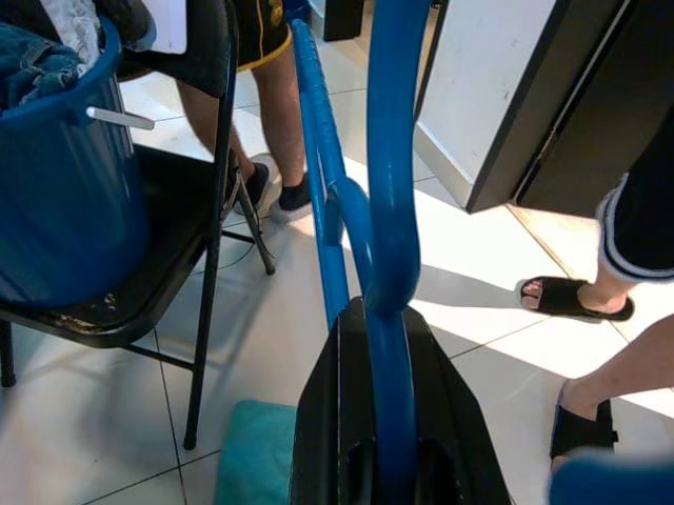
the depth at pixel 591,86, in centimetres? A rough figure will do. 106 centimetres
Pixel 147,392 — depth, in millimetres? 875 millimetres
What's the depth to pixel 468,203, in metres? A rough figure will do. 1.32 metres
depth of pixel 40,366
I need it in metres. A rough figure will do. 0.90 metres
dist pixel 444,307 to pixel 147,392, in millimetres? 723 millimetres
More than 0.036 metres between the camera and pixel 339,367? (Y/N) Y
